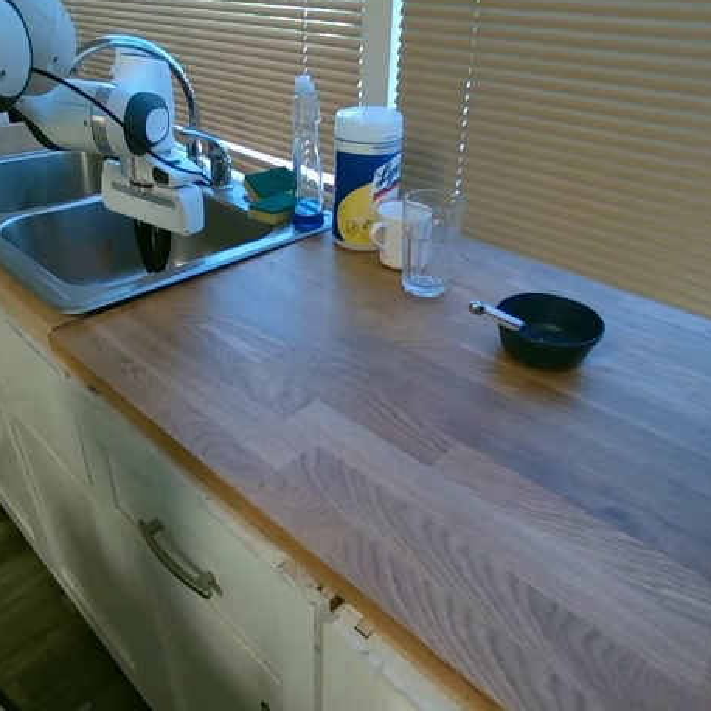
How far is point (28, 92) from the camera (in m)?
0.479
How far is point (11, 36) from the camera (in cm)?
43.8
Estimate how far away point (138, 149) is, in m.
0.834
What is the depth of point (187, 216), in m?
0.936
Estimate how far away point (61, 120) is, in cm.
81.1
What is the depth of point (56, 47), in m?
0.592
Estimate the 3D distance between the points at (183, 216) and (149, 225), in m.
0.111
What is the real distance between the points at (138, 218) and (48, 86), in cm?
38.9
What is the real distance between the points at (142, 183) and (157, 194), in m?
0.028
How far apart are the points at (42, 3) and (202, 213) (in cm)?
42.8
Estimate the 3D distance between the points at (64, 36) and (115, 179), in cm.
41.3
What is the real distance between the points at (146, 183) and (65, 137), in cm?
14.9
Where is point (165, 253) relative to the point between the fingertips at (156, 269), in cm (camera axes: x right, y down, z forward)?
2.1, -2.4, -2.1
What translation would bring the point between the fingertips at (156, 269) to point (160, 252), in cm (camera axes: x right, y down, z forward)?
1.7, -2.5, -3.3
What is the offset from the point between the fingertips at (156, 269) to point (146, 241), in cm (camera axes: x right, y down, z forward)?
-0.7, -4.3, -3.3
